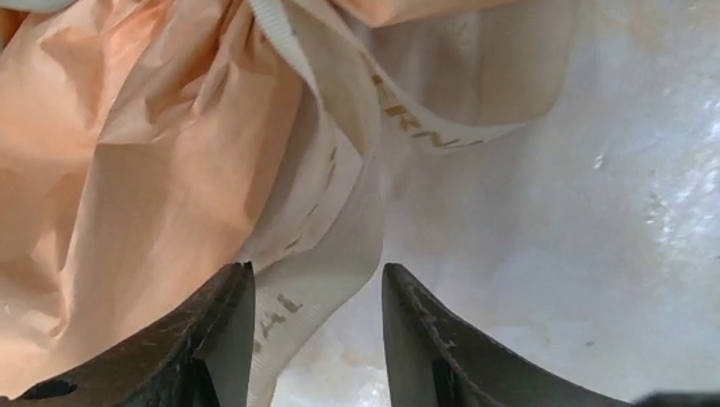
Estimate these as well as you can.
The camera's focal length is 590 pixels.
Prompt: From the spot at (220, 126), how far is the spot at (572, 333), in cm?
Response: ~11.9 centimeters

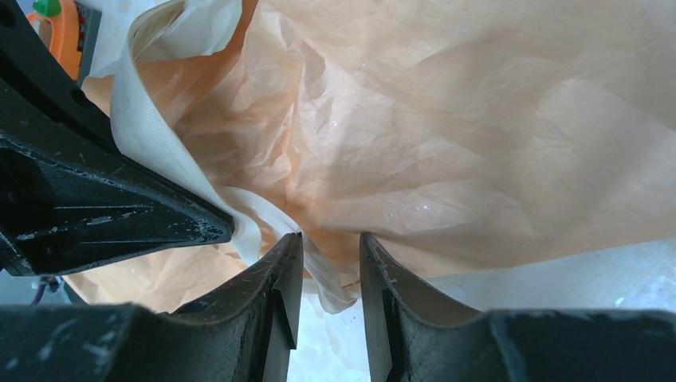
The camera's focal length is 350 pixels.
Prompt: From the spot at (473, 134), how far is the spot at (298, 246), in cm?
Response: ~8.5 centimeters

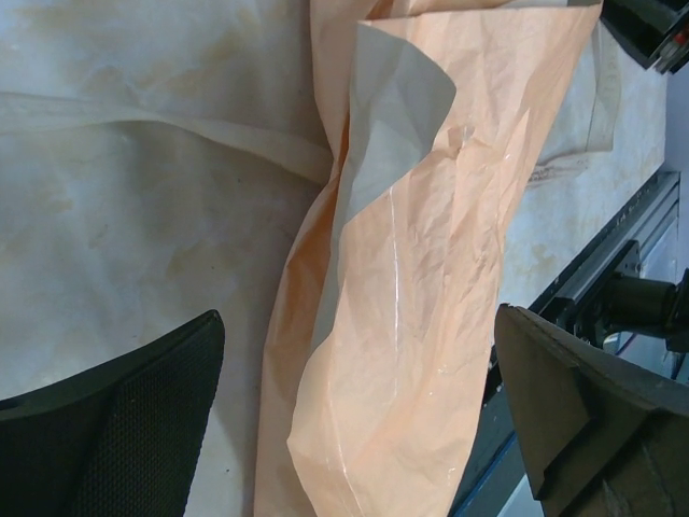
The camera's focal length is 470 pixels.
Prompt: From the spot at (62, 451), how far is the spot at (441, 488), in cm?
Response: ~21.7 centimeters

